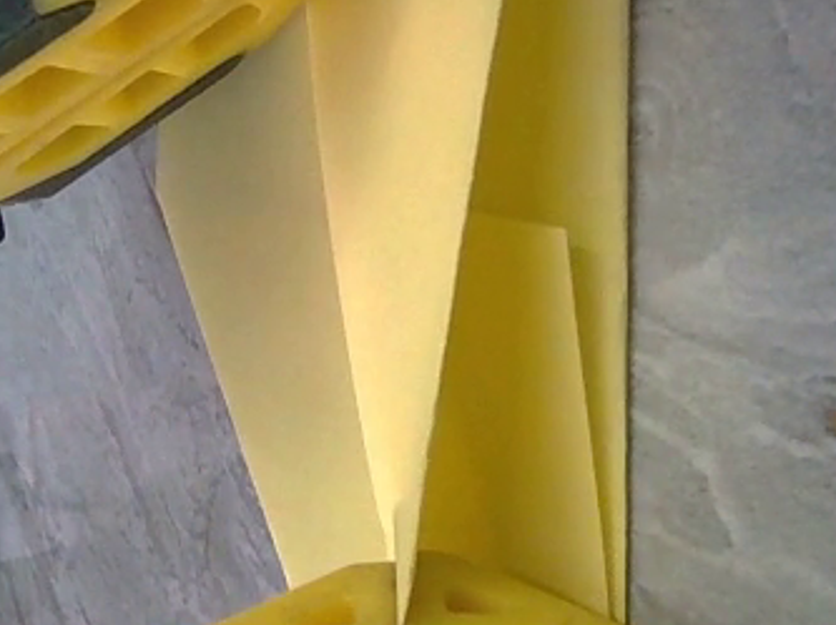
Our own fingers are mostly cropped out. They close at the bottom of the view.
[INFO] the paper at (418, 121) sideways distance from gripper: 0.2 cm to the right
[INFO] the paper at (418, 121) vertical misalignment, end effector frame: 4.1 cm up
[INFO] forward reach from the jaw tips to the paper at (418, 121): 2.4 cm
